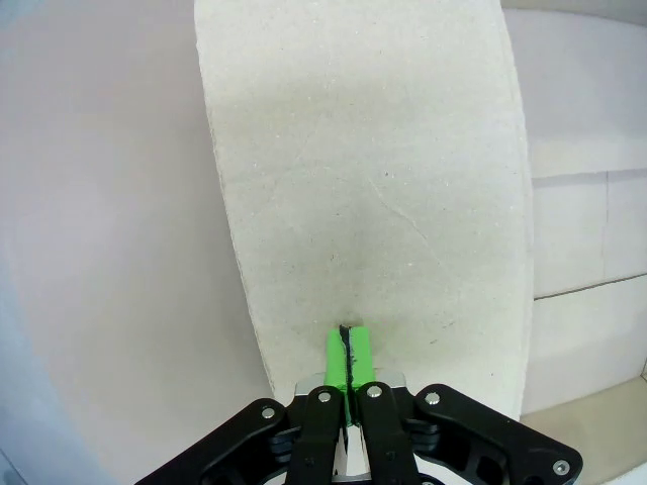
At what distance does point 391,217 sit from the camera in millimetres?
144

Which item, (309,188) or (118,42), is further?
(118,42)

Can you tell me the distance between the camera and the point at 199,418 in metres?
0.325

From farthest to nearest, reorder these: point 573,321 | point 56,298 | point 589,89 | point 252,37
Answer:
1. point 56,298
2. point 573,321
3. point 589,89
4. point 252,37

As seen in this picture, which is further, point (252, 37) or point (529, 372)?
point (529, 372)

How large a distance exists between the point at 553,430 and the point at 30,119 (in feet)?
1.887

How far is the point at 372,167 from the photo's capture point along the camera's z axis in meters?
0.139

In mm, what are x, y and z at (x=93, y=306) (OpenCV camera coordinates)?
(-224, 47, 297)

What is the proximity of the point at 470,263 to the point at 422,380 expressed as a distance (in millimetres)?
61

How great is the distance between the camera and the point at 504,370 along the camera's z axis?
0.161m

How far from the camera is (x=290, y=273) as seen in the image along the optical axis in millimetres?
154

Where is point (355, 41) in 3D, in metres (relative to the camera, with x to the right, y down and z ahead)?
(0.011, -0.084, 0.125)

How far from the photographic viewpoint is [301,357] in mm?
166

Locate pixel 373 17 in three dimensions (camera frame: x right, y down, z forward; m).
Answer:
(0.018, -0.094, 0.121)

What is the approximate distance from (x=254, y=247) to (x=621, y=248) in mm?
293

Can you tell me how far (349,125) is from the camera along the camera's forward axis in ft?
0.443

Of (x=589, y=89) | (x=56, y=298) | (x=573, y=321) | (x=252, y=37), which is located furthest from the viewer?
(x=56, y=298)

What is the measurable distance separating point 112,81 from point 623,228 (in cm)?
43.8

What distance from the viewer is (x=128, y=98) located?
0.784ft

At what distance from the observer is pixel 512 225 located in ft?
0.464

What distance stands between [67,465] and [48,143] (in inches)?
19.06

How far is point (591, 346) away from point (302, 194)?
0.301 meters
